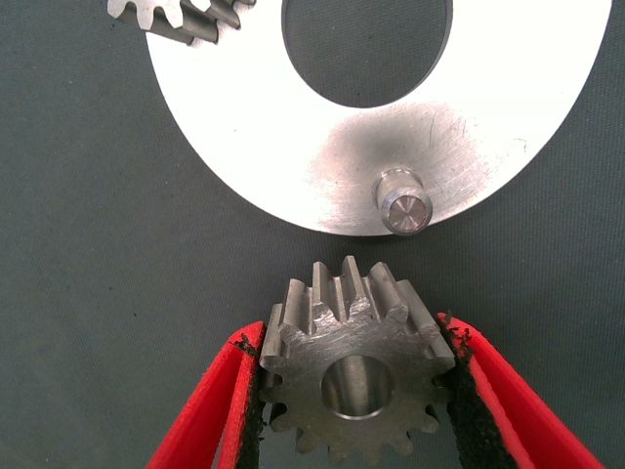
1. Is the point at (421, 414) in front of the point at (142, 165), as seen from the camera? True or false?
True
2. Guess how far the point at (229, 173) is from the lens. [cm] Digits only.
12.7
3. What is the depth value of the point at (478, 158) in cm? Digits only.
12.0
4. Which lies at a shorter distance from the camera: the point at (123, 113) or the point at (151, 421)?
point at (123, 113)
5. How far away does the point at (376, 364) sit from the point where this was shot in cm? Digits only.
8.3
